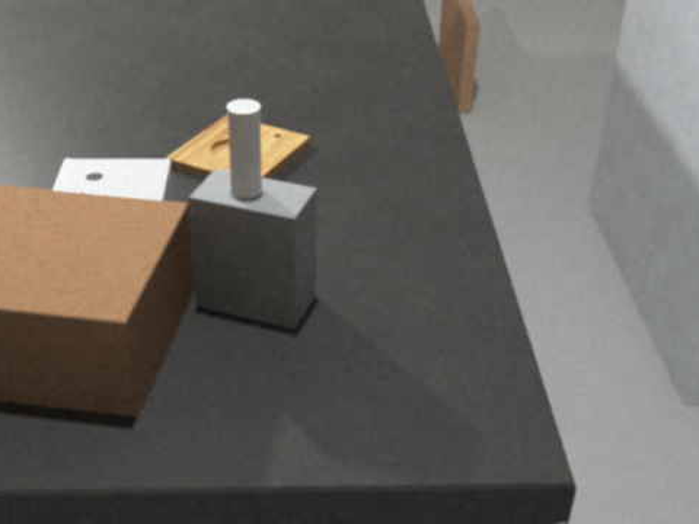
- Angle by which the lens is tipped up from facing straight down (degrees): 56 deg
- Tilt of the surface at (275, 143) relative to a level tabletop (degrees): 1 deg
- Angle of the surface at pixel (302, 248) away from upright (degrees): 0 deg
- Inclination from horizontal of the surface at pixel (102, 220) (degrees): 0 deg
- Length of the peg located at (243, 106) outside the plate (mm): 53 mm
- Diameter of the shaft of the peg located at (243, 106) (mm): 18 mm
